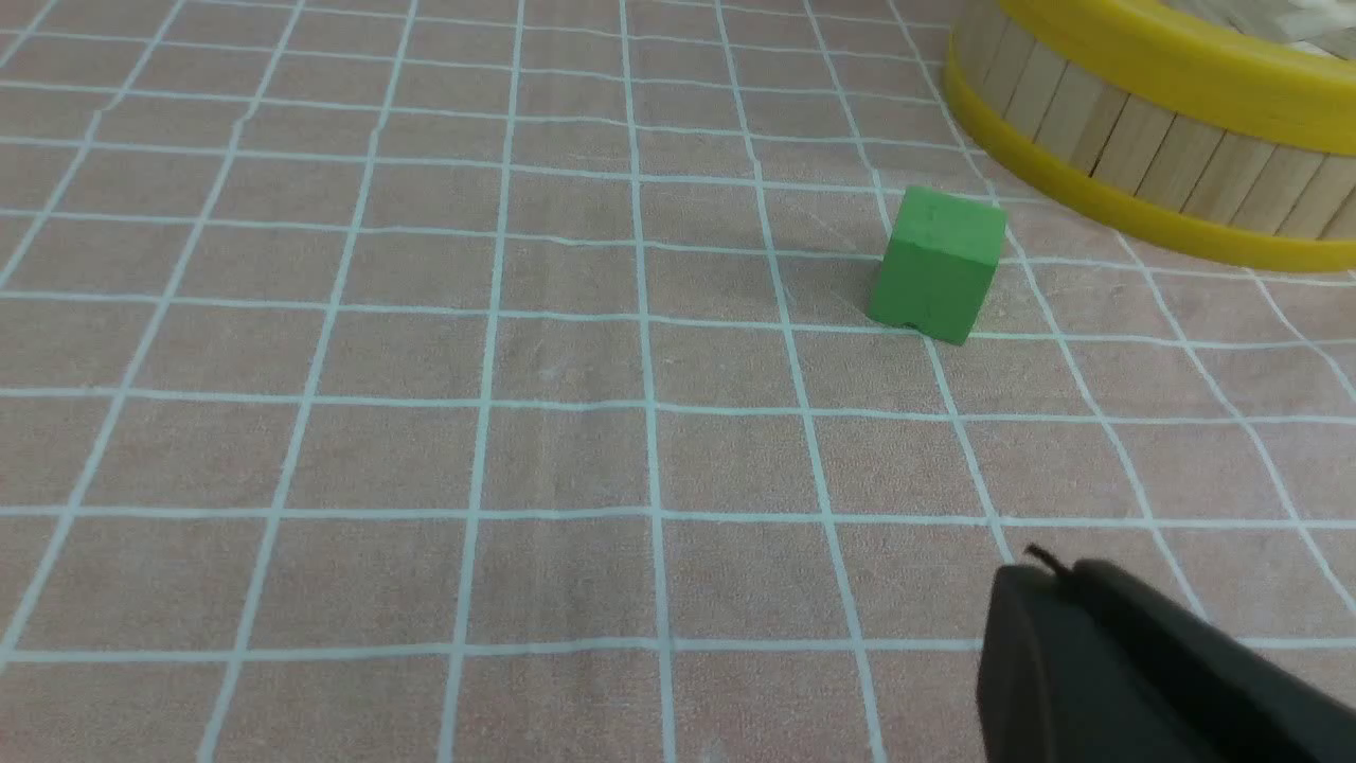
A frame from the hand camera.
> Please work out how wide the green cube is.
3.4 centimeters
